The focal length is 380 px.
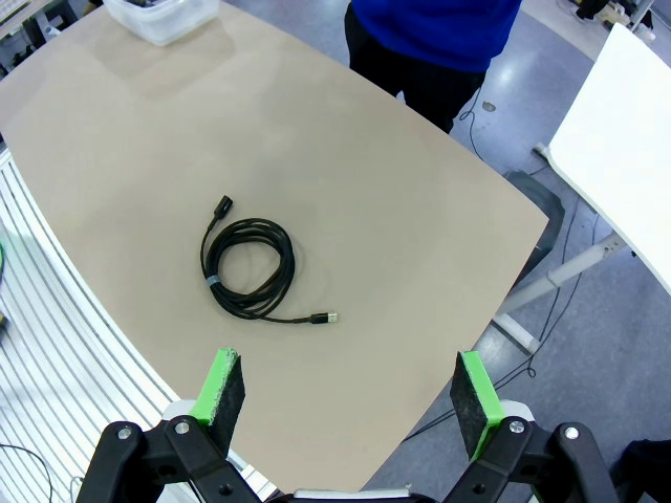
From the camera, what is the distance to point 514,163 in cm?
176.3

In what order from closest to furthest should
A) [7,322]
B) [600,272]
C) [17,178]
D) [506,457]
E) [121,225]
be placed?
[506,457] < [121,225] < [7,322] < [17,178] < [600,272]

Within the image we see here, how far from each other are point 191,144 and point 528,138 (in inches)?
73.24

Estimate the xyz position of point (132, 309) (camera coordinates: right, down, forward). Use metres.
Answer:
(-0.284, 0.070, 0.481)

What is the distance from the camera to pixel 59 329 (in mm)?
587

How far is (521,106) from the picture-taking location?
76.04 inches

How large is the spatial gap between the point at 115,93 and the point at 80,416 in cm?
61.4

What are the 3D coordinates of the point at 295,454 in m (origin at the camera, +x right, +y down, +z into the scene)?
(-0.051, 0.245, 0.436)

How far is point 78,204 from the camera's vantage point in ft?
1.733

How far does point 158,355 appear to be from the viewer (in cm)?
46.3

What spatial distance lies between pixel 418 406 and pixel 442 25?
68.8 centimetres

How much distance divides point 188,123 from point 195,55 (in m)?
0.195

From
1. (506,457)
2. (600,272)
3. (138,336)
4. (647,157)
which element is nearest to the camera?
(506,457)

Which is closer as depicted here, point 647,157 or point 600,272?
point 647,157

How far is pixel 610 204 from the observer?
654 millimetres

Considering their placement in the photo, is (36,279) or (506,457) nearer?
(506,457)

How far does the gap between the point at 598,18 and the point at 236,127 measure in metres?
4.103

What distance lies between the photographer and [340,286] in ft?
1.712

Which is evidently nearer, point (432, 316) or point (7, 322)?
point (432, 316)

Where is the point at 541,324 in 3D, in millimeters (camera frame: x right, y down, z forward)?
(884, 280, 1472)

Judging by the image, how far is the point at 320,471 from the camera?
43.0 cm

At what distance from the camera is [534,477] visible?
0.280ft

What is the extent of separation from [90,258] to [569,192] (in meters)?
2.062
